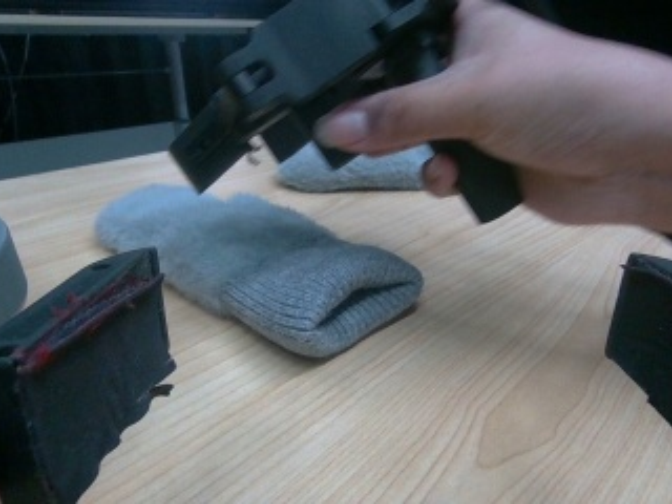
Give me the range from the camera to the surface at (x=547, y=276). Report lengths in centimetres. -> Approximately 27.4 cm.
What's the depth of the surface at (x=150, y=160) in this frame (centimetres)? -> Somewhere near 49.8 cm.
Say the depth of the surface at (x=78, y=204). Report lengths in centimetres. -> 37.7 cm or so.
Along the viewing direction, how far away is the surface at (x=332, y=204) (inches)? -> Estimated at 14.9 in.
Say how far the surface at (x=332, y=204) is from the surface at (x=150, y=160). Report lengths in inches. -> Best guess: 9.5 in.
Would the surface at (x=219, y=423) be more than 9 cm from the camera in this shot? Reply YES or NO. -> YES.
